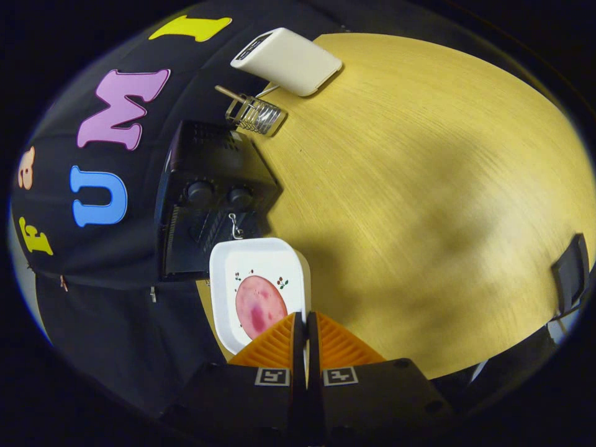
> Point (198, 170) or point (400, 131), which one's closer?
Point (400, 131).
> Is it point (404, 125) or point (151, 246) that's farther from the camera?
Point (151, 246).
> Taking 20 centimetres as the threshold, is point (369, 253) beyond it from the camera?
Yes.
